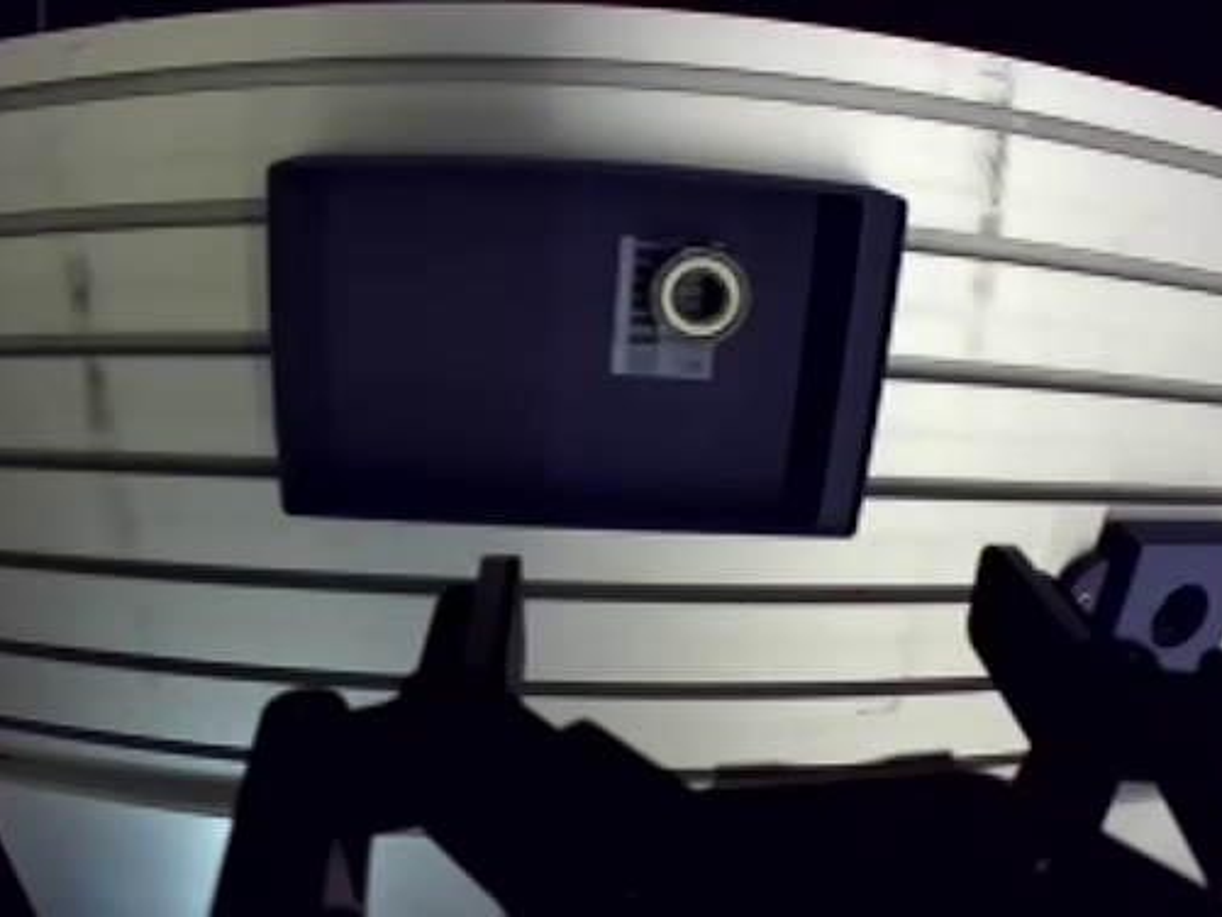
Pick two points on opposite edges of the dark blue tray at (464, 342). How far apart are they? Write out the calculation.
Physical size ~ 20.9 cm
Edge pixels: (270, 331), (886, 358)
Size in the image = sqrt((886 - 270)**2 + (358 - 331)**2) = 617 px
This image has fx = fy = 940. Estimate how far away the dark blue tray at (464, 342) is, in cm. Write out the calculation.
Distance = focal length * physical size / size in the image = 940 * 20.9 / 617 = 31.8 cm
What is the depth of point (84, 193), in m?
0.305
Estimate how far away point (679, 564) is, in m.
0.373
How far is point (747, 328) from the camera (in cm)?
32.8
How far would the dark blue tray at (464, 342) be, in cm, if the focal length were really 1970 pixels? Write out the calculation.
Distance = focal length * physical size / size in the image = 1970 * 20.9 / 617 = 66.7 cm
